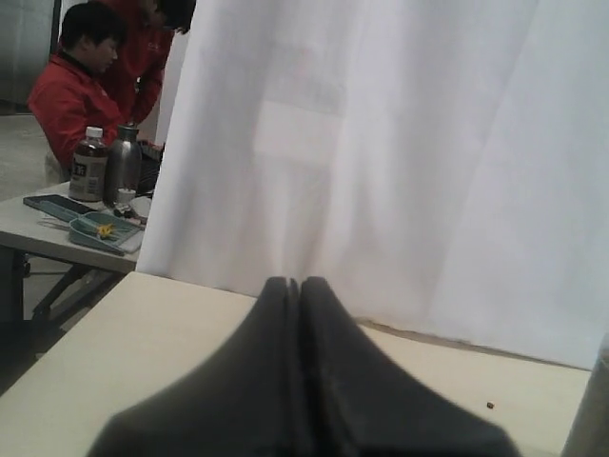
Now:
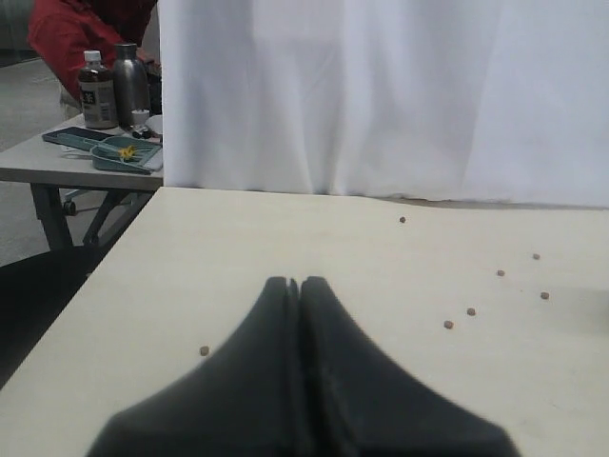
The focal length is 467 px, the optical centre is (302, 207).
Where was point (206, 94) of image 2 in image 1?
[197, 191]
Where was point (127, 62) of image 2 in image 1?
[125, 143]
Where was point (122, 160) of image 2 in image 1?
[98, 237]
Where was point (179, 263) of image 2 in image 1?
[136, 358]
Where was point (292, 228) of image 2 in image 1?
hidden
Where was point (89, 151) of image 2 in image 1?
[68, 223]
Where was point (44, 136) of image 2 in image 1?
[25, 199]
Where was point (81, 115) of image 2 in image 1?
[66, 184]
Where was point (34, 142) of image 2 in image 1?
[14, 204]
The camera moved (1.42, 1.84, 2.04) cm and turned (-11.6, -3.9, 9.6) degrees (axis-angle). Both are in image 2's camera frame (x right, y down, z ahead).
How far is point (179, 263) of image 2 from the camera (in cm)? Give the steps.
In image 1: (136, 358)
Lens distortion: small
With the camera's turn undone = (136, 358) rotated by (11.6, 3.9, -9.6) degrees = (196, 278)
Parallax in x = 196 - 179 = 17 px
Pixels from centre = 196 - 302 = -106 px
Depth = (focal length * move right - pixels from centre * move ahead) / parallax = (467 * 1.42 - (-106) * 2.04) / 17 = (663.14 - (-216.24)) / 17 = 879.38 / 17 = 51.7 cm
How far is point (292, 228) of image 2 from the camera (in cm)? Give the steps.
In image 1: hidden, so can't triangulate
Estimated depth ~ 60.6 cm
